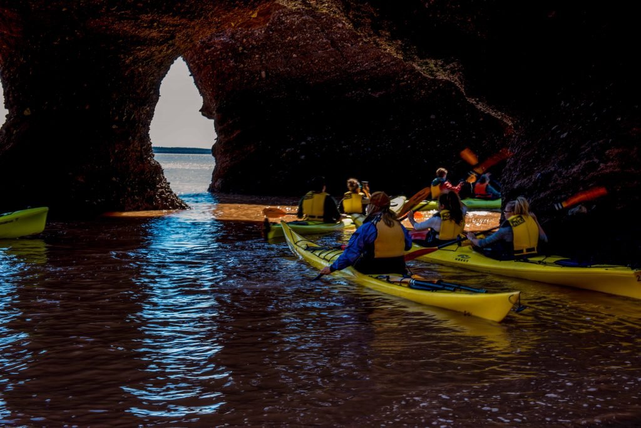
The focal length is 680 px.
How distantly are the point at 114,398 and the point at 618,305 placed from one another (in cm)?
493

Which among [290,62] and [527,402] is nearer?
[527,402]

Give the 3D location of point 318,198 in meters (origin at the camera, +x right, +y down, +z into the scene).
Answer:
(-0.04, -0.27, 12.12)

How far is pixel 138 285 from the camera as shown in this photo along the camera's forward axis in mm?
7645

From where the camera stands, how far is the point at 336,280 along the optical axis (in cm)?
795

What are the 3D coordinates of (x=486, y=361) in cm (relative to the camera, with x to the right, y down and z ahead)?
(122, 109, 500)

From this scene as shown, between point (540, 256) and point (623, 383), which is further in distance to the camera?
point (540, 256)

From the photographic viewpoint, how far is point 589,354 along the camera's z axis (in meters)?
5.15

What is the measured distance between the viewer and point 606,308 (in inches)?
261

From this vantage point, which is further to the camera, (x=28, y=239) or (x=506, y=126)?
(x=506, y=126)

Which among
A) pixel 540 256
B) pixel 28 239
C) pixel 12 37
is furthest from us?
pixel 12 37

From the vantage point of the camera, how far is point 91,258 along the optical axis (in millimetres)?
9445

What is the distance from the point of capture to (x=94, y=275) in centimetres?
825

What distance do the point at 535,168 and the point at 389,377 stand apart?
6.18 meters

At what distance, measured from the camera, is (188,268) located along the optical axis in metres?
8.72

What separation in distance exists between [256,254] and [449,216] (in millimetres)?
2828

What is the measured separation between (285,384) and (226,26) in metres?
11.7

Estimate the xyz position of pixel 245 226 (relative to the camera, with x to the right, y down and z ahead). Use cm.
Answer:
(-149, 24, 1352)

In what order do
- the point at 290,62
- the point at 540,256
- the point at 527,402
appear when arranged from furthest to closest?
1. the point at 290,62
2. the point at 540,256
3. the point at 527,402

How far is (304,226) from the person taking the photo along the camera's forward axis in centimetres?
1201

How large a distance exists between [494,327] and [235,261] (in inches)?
172

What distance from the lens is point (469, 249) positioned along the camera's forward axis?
8969mm

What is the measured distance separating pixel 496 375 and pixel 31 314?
419 cm
